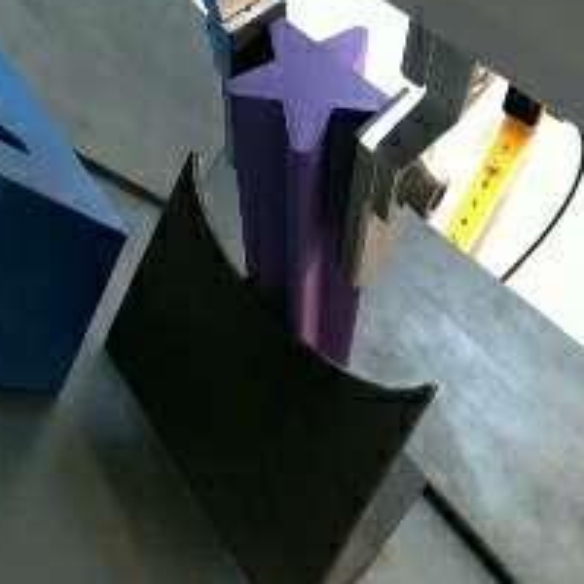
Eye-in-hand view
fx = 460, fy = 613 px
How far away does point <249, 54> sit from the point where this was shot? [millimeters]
From the lens, point <249, 54> is about 133mm away.
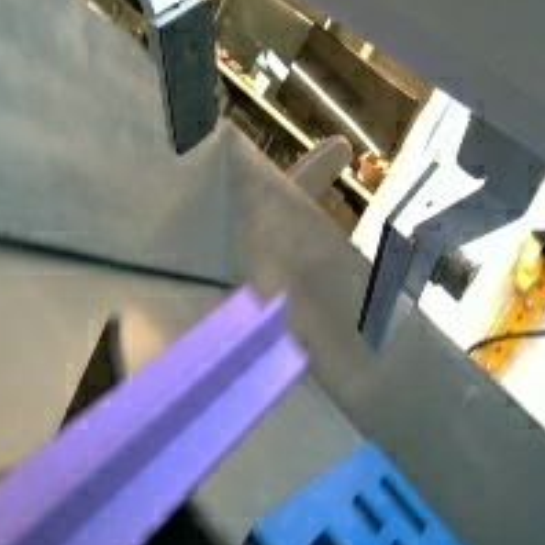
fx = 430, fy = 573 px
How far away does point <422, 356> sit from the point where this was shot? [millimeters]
From the lens, point <422, 356> is about 555mm away.
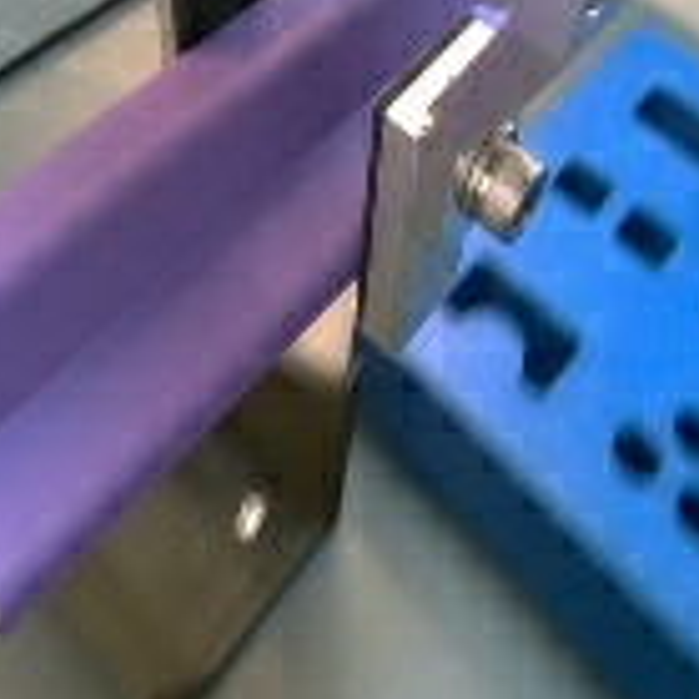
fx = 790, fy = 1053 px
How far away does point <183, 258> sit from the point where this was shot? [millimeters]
From the lens, point <183, 258> is about 136mm away.
